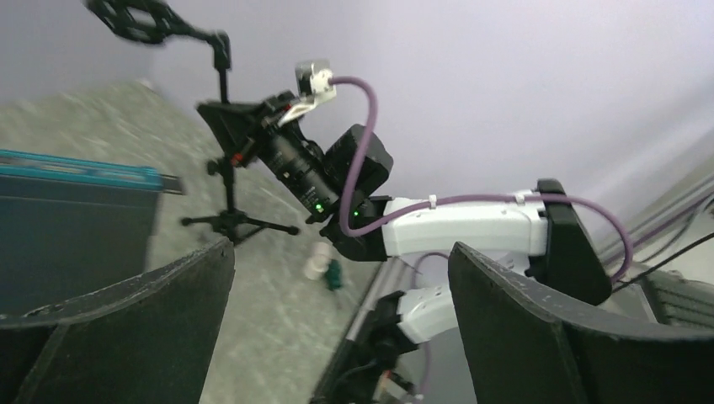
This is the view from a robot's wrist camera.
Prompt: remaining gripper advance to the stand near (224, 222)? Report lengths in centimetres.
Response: 23.2 centimeters

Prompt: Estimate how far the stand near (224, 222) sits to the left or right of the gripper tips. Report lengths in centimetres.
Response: 18.9 centimeters to the left

